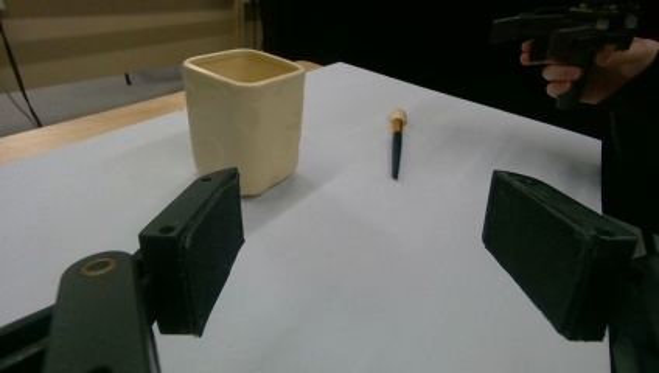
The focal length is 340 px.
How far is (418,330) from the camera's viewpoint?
0.23 metres

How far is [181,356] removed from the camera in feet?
0.64

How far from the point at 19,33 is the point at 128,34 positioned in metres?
0.37

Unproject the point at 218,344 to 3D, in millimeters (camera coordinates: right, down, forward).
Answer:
(-67, 95, 203)

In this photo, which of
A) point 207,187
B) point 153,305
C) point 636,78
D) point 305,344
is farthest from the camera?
point 636,78

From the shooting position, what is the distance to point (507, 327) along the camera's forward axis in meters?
0.24

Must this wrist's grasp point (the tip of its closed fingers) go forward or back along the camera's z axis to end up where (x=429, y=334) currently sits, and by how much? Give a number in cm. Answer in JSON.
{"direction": "forward", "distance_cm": 11.4}

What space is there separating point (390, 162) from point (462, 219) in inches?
4.42

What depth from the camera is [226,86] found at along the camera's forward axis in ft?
0.83

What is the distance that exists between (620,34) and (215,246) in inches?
16.11

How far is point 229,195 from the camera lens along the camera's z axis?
0.313 feet

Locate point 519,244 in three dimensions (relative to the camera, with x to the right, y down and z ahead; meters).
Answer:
(0.048, 0.015, 0.085)

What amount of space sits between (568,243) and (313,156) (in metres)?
0.34

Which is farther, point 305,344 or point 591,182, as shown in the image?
point 591,182

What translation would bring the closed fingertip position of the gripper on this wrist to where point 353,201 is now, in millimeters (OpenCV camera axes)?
(14, 12, 224)

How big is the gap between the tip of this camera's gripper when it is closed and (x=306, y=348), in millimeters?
140

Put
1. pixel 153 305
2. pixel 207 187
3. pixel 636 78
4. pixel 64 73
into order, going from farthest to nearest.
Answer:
pixel 64 73
pixel 636 78
pixel 207 187
pixel 153 305

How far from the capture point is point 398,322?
230 millimetres

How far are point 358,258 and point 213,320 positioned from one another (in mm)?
117

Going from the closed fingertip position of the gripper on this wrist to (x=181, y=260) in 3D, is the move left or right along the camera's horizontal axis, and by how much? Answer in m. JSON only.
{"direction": "left", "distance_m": 0.040}

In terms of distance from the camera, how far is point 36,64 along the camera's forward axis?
4.140ft

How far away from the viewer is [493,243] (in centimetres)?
9.7

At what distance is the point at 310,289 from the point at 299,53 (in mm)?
1367

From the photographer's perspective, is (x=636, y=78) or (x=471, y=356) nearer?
(x=471, y=356)

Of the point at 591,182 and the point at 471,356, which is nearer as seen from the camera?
the point at 471,356

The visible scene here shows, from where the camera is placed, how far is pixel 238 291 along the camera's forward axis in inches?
9.28

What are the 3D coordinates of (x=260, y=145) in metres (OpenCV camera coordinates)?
(-0.058, -0.035, 0.284)
